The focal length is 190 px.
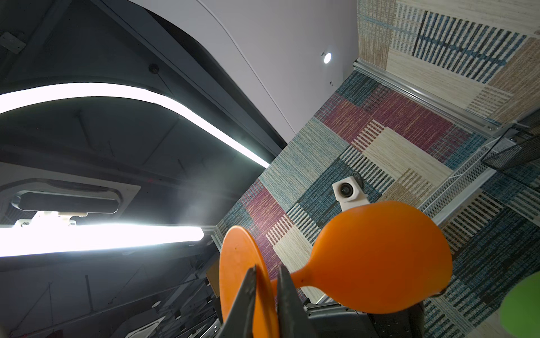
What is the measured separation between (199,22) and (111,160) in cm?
141.5

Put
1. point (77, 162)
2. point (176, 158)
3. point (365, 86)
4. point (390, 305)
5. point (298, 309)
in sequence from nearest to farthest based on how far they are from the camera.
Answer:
point (298, 309)
point (390, 305)
point (365, 86)
point (77, 162)
point (176, 158)

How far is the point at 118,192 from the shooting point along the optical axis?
6.030 feet

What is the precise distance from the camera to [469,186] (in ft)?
1.873

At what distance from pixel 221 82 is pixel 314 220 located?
199.3 centimetres

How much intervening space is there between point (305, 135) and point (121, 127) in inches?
88.23

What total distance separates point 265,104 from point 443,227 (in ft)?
6.577

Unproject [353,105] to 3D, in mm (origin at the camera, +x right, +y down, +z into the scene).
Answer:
(371, -268, 851)

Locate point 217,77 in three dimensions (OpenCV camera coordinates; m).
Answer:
(-0.608, -0.988, 2.161)

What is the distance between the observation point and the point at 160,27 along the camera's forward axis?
5.133 ft

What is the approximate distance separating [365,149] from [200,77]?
6.275 feet

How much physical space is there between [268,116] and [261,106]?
0.230 m

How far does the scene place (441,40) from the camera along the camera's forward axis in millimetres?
539

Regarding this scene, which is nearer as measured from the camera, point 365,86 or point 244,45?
point 365,86

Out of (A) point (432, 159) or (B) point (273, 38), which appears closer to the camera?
(A) point (432, 159)

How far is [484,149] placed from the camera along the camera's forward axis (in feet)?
2.038

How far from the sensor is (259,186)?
36.83 inches

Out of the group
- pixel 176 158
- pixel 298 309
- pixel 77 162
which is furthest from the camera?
pixel 176 158

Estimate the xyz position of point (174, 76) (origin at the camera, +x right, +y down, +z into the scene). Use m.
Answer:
(-1.064, -0.960, 2.078)

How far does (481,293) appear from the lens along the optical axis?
0.572 metres

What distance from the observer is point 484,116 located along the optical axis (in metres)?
0.628

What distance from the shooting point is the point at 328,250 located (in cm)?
12.3

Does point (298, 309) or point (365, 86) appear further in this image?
point (365, 86)
